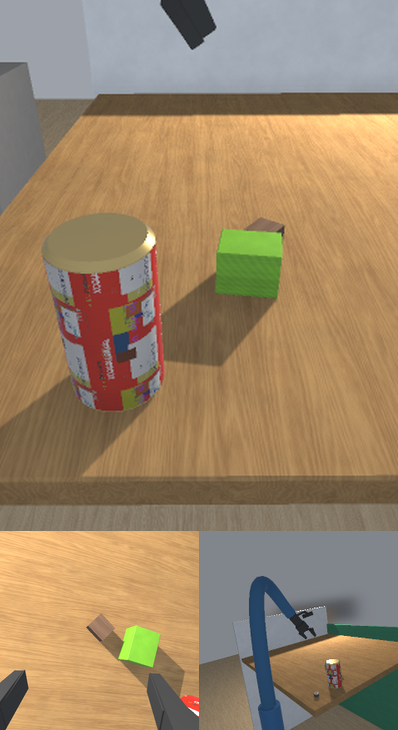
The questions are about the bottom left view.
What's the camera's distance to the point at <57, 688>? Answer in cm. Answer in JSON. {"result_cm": 29.7}
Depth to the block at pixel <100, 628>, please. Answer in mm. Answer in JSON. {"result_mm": 300}
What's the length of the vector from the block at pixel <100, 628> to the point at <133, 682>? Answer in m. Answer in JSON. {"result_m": 0.116}
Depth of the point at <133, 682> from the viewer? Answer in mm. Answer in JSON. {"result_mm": 326}
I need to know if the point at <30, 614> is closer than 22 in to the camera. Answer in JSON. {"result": true}
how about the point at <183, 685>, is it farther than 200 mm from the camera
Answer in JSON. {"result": true}
